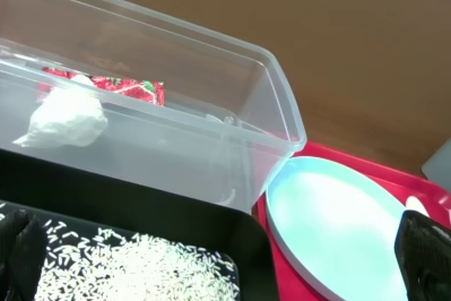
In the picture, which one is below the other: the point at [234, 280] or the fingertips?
The point at [234, 280].
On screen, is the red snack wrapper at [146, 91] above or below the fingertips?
Above.
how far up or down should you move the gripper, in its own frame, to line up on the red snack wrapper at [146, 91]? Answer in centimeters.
Down: 10.6 cm.
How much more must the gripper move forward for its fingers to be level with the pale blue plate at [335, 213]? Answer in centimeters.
22.1 cm.
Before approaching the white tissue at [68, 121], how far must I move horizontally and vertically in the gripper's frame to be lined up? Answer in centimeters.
Left: 10.7 cm; down: 5.5 cm.
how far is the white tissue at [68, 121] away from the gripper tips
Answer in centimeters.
19.4 cm.
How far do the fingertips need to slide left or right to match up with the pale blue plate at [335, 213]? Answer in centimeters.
Right: 11.9 cm.
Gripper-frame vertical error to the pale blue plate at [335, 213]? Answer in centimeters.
Down: 20.3 cm.
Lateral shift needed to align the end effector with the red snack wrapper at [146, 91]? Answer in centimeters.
Left: 8.7 cm.
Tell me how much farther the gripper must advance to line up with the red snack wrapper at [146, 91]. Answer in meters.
0.314 m.
